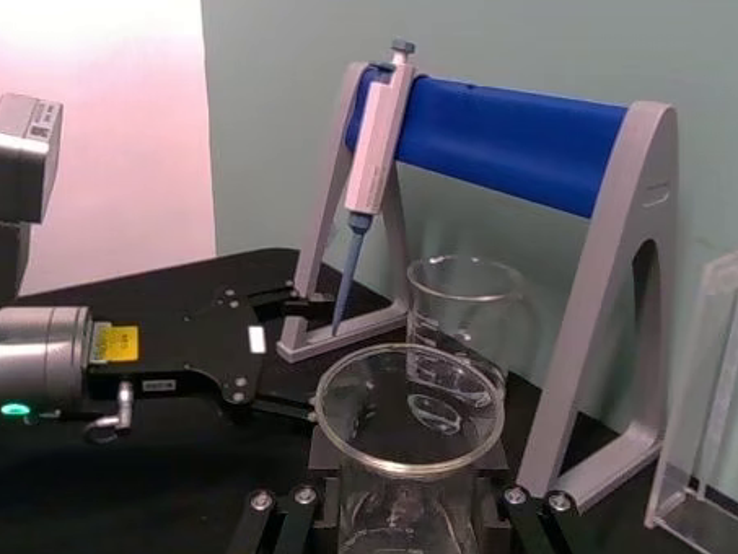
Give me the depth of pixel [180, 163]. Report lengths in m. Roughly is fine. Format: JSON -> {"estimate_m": 1.04}
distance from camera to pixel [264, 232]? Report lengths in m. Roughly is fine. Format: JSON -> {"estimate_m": 0.97}
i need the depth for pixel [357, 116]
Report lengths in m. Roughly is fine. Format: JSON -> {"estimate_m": 0.53}
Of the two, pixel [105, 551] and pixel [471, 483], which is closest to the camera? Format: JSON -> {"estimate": "pixel [471, 483]"}
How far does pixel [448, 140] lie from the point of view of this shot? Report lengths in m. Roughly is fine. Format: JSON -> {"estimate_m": 0.47}
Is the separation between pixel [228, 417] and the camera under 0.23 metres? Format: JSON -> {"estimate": false}
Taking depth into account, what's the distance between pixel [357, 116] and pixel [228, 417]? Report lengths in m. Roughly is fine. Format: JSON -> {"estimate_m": 0.28}
